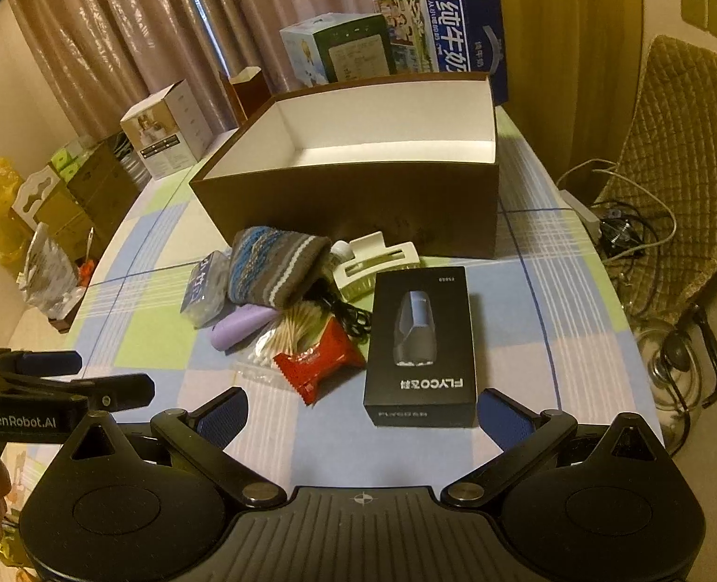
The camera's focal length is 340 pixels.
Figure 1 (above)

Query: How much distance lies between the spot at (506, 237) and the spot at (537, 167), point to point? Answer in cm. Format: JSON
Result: {"estimate_cm": 15.5}
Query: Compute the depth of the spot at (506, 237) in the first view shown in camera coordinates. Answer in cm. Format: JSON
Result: {"estimate_cm": 35.9}
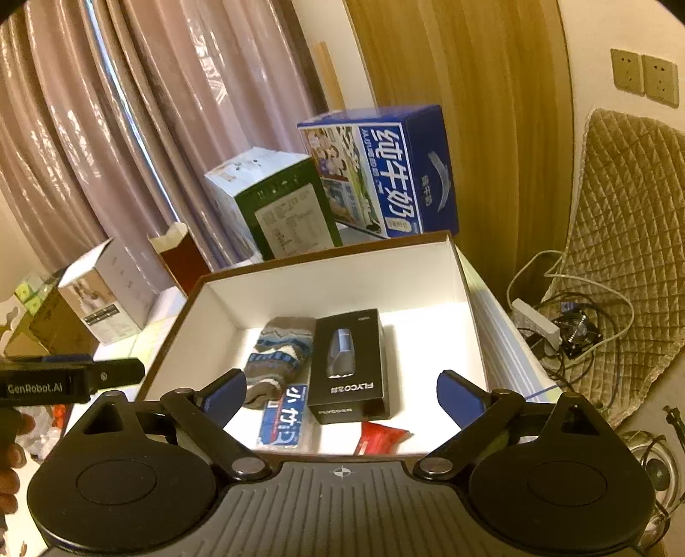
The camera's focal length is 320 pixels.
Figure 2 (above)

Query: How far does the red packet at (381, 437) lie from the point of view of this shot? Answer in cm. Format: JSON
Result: {"estimate_cm": 28.5}
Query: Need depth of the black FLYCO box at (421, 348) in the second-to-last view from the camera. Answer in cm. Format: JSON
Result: {"estimate_cm": 25.2}
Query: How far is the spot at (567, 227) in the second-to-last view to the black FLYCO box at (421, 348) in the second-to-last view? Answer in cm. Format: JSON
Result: {"estimate_cm": 24.5}
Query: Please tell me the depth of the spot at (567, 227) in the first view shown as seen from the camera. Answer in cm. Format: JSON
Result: {"estimate_cm": 34.7}
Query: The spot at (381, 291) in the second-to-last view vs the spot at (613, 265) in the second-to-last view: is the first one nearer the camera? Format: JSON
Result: {"estimate": true}
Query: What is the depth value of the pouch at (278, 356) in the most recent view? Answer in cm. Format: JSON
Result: {"estimate_cm": 38.2}
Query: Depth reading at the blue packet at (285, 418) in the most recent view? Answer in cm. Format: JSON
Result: {"estimate_cm": 32.3}
